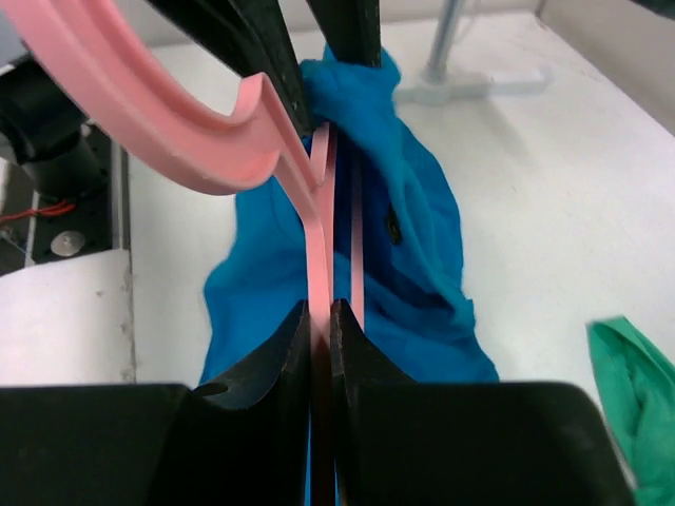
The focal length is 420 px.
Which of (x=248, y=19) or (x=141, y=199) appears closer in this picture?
(x=248, y=19)

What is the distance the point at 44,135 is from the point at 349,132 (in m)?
0.321

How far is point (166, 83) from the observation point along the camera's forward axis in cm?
6.7

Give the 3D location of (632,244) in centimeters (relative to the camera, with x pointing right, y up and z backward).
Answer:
(31.6, 1.3, -44.5)

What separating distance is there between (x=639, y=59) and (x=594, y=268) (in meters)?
0.409

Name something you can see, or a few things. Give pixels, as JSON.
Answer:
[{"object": "hanger", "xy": [316, 242]}]

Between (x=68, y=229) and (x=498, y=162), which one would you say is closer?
(x=68, y=229)

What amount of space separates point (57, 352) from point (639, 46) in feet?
2.734

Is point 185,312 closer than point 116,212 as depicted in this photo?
Yes

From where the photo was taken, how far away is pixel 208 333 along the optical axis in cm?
36.3

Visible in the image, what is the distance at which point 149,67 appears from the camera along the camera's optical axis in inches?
2.51

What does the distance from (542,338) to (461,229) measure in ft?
0.447

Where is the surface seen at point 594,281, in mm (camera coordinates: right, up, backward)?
(255, -26, -414)

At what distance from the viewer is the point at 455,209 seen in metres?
0.451

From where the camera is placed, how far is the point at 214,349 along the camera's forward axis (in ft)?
1.133

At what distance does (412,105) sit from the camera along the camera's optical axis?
0.566 meters

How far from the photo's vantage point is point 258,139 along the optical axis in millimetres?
102

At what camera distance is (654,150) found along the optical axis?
1.767ft
